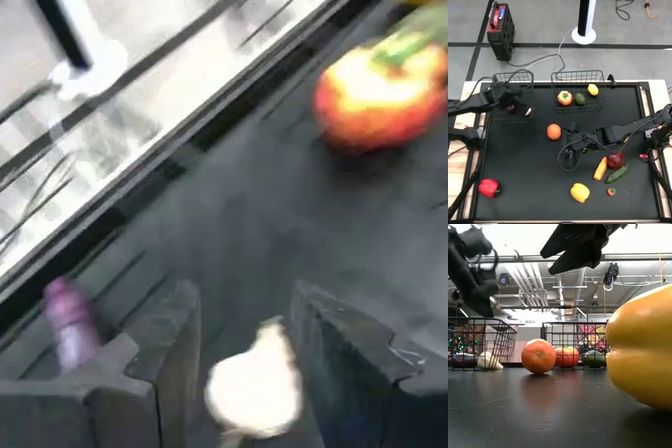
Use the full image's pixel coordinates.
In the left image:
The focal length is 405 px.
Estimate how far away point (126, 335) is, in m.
0.073
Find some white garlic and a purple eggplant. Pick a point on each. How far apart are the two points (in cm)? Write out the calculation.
White garlic: pixel (253, 388), depth: about 21.3 cm
Purple eggplant: pixel (70, 321), depth: about 25.1 cm
Difference across the image: about 11.3 cm
Depth difference = 25.1 - 21.3 = 3.8 cm
Total distance = sqrt(difference across the image^2 + depth difference^2) = sqrt(11.3^2 + 3.8^2) = 11.9 cm
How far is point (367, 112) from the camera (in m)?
0.272
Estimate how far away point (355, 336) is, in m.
0.072
